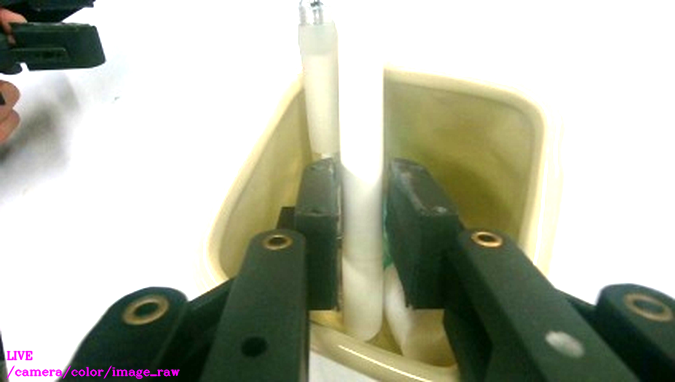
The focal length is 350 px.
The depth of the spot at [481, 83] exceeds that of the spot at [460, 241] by 0.8 inches.
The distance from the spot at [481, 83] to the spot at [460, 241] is 1.9 inches.
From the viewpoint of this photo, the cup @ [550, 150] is 3.2 inches away.
